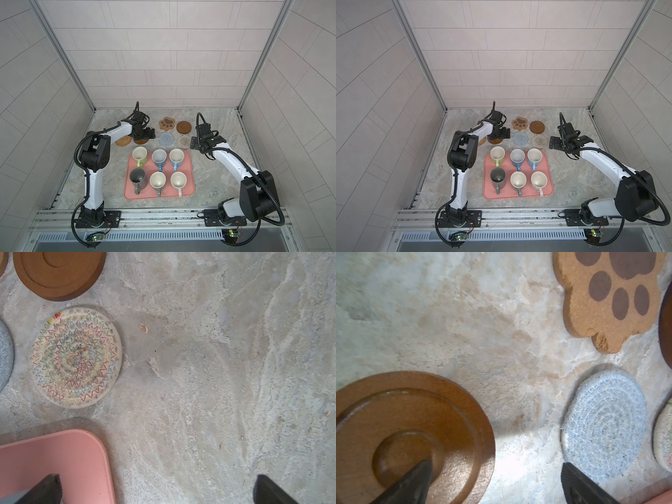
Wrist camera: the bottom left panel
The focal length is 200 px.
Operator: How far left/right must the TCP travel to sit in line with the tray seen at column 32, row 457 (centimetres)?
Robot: left by 13.0 centimetres
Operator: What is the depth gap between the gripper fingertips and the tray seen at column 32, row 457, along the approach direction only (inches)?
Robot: 3.8 inches
